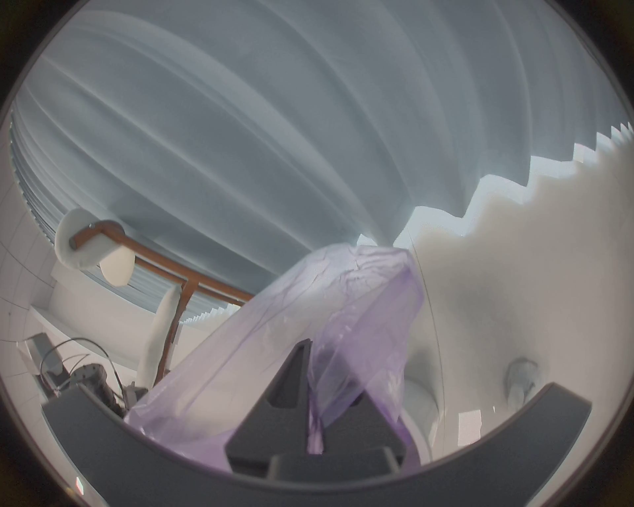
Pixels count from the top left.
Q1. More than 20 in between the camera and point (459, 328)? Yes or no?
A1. no

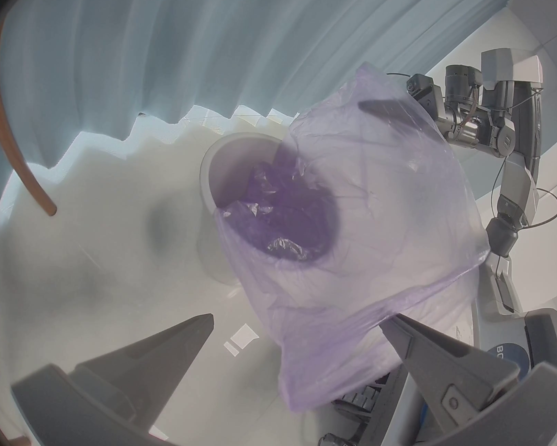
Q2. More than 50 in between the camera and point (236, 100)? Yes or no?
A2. no

